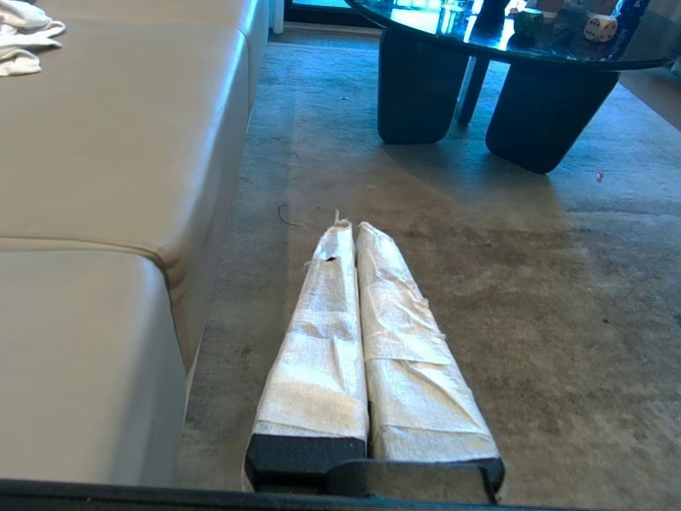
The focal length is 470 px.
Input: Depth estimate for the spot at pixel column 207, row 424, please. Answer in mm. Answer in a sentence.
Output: The camera is separated from the spot at pixel column 207, row 424 by 779 mm.
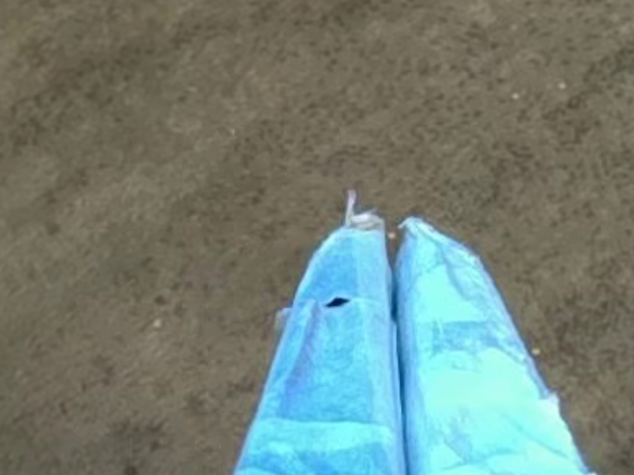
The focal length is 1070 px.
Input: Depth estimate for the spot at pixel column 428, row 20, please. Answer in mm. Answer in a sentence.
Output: The camera is separated from the spot at pixel column 428, row 20 by 545 mm.
